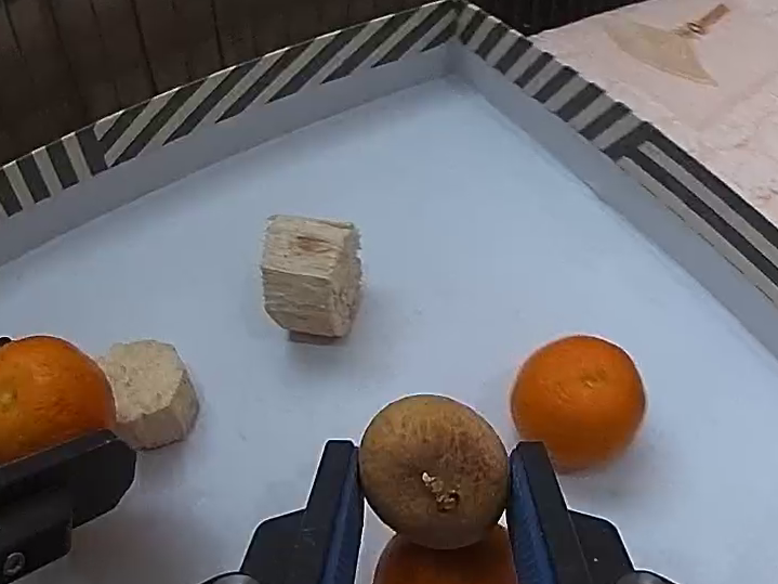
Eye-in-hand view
grip width for the pale sugarcane block at (311,273) (cm):
3
the brown longan at (433,470) camera distance (cm):
11
distance from the brown longan at (433,470) to the pale sugarcane block at (311,273) (cm):
7
